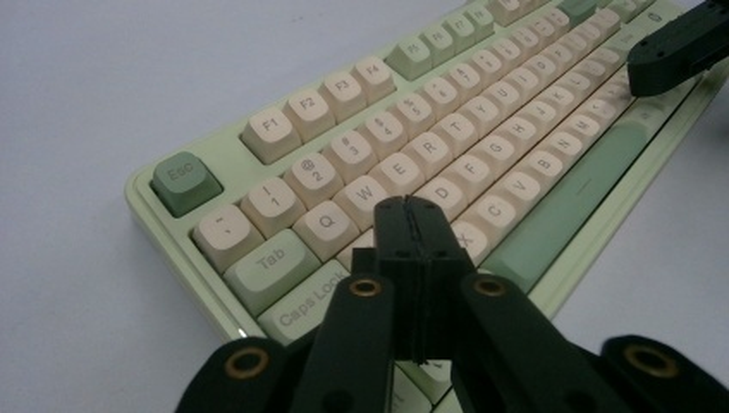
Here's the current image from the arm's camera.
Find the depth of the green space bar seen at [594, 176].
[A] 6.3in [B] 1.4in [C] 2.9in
A
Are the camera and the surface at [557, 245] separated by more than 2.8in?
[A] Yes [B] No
A
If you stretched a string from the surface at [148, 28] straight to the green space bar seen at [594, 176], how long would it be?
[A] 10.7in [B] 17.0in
A
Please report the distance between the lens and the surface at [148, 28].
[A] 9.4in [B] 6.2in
A
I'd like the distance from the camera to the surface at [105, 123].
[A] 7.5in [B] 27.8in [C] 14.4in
A
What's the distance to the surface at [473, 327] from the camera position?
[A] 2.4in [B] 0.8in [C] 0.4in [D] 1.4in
A
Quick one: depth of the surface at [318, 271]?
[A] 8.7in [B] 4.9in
B
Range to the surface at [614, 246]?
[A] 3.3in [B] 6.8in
B
